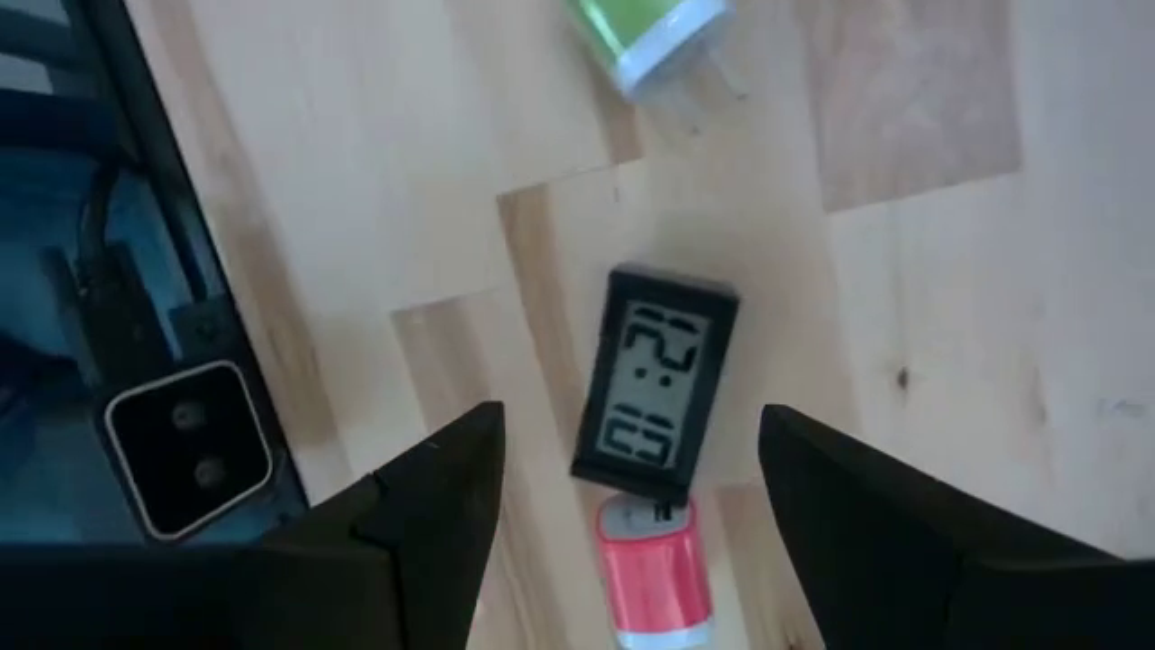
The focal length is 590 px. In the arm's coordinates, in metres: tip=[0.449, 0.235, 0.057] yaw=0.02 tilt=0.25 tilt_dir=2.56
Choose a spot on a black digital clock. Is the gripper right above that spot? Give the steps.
Black digital clock: pixel (654, 383)
Spot straight below the gripper: (658, 356)
Offset right in the image: about -0.001 m
Offset up in the image: about -0.008 m
Image right, in the arm's axes = (cos(yaw), sin(yaw)) = (cos(0.02), sin(0.02)) = (1.000, 0.020)
Image up, in the arm's axes = (-sin(yaw), cos(yaw)) = (-0.020, 1.000)
Move = offset right * image right + offset up * image up = -0.001 * (1.000, 0.020) + (-0.008) * (-0.020, 1.000) = (-0.001, -0.008) m
Target = tip + move = (0.449, 0.235) + (-0.001, -0.008) = (0.448, 0.227) m
Length of the move = sqrt((-0.001)^2 + (-0.008)^2) = 0.008 m
Lined up (within 0.02 m)? 0.008 < 0.02, so yes
